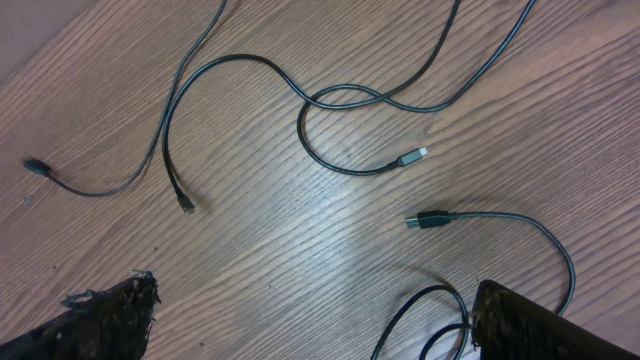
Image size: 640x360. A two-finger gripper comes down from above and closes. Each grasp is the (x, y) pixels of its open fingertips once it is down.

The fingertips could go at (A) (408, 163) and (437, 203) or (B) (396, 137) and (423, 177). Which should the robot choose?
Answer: B

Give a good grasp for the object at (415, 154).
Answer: [[398, 144], [415, 173]]

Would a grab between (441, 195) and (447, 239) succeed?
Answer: Yes

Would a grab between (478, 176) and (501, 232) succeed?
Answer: No

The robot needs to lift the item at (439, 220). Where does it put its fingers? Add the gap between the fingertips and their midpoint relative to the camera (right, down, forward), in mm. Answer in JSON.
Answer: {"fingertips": [[439, 198], [450, 234]], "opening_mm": 36, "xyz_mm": [125, 37, 318]}

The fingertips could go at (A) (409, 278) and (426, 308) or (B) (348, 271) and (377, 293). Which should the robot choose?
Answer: A

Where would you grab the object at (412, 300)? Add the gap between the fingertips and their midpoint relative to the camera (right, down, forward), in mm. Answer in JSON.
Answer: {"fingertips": [[413, 278], [422, 309]], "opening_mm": 30, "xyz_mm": [98, 112, 314]}

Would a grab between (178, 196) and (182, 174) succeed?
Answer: No

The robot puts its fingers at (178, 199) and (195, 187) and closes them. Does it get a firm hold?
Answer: Yes

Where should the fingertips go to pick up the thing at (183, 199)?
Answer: [[175, 201], [195, 183]]

